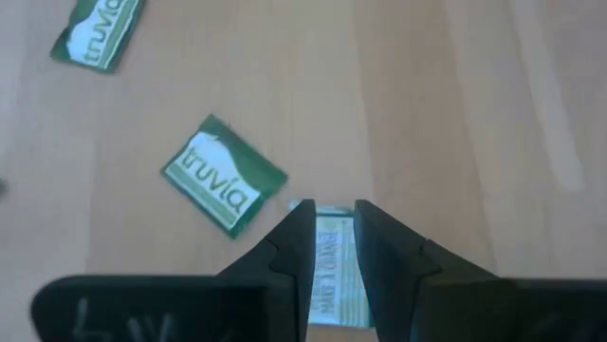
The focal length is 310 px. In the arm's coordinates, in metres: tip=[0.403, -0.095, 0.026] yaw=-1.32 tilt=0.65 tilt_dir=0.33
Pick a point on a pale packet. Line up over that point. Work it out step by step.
Pale packet: pixel (333, 256)
Going straight down, the gripper lands at: (330, 230)
Error right in the image ≈ 0.001 m
Error up in the image ≈ -0.012 m
Image right, in the arm's axes = (cos(yaw), sin(yaw)) = (cos(-1.32), sin(-1.32)) = (0.248, -0.969)
Image up, in the arm's axes = (-sin(yaw), cos(yaw)) = (0.969, 0.248)
Move = error right * image right + error up * image up = 0.001 * (0.248, -0.969) + (-0.012) * (0.969, 0.248) = (-0.011, -0.004) m
Target = tip + move = (0.403, -0.095) + (-0.011, -0.004) = (0.392, -0.099) m
Length of the move = sqrt((-0.011)^2 + (-0.004)^2) = 0.012 m
Lined up before moving (within 0.02 m)? 0.012 < 0.02, so yes
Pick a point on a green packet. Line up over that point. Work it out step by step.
Green packet: pixel (225, 176)
Going straight down, the gripper lands at: (330, 230)
Error right in the image ≈ -0.051 m
Error up in the image ≈ 0.026 m
Image right, in the arm's axes = (cos(yaw), sin(yaw)) = (cos(-1.32), sin(-1.32)) = (0.248, -0.969)
Image up, in the arm's axes = (-sin(yaw), cos(yaw)) = (0.969, 0.248)
Move = error right * image right + error up * image up = -0.051 * (0.248, -0.969) + 0.026 * (0.969, 0.248) = (0.013, 0.056) m
Target = tip + move = (0.403, -0.095) + (0.013, 0.056) = (0.416, -0.039) m
Length of the move = sqrt(0.013^2 + 0.056^2) = 0.057 m
Lined up before moving (within 0.02 m)? 0.057 >= 0.02, so no
